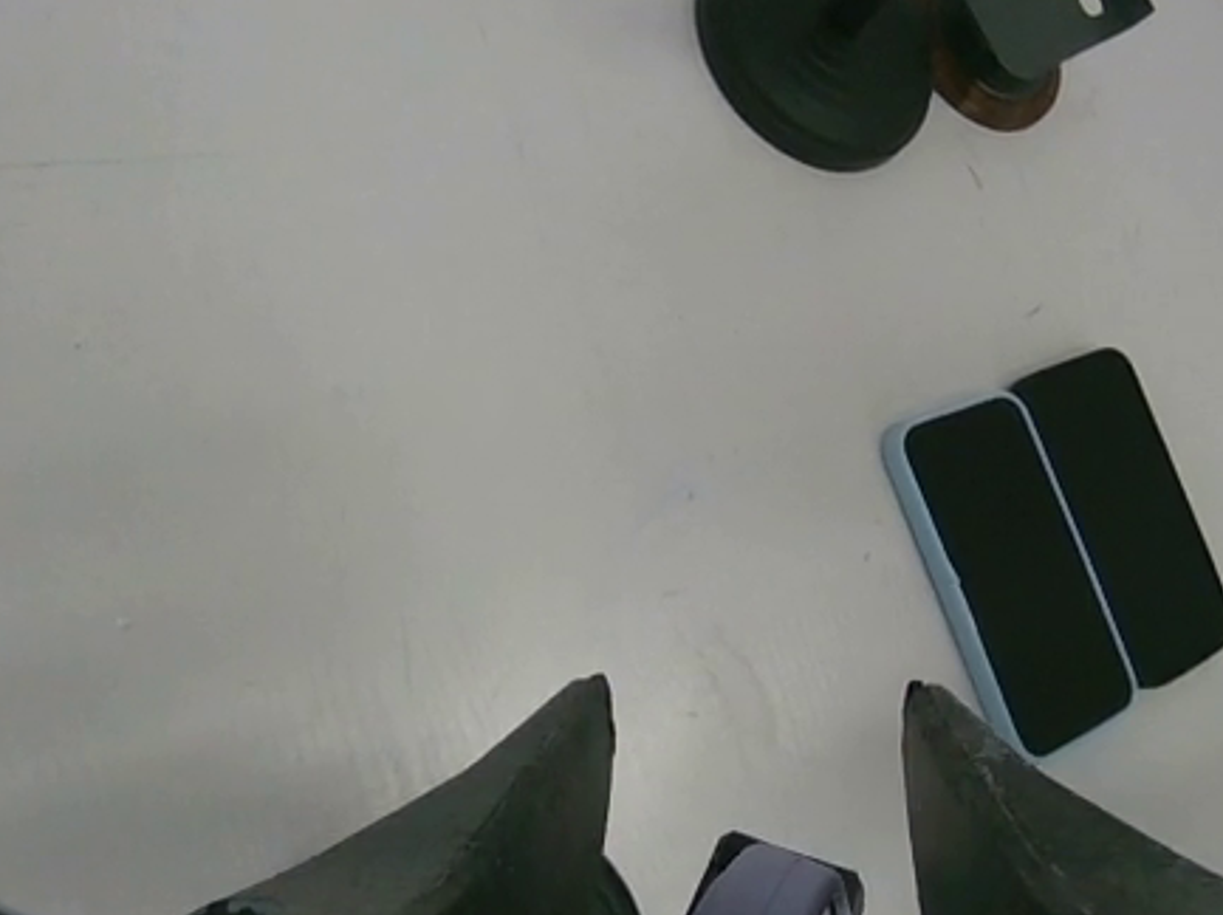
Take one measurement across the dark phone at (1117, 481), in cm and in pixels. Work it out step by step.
Real span ≈ 14.8 cm
Edges: (1067, 363), (1195, 665)
Span in the image = √((1195 - 1067)² + (665 - 363)²) = 328 px
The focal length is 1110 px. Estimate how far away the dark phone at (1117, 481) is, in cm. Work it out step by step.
Distance from the camera = focal length × real span / span in the image = 1110 × 14.8 / 328 = 50.1 cm
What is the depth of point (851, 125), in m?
0.46
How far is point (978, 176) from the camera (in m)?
0.51
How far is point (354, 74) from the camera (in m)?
0.37
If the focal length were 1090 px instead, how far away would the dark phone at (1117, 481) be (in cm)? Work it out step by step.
Distance from the camera = focal length × real span / span in the image = 1090 × 14.8 / 328 = 49.2 cm
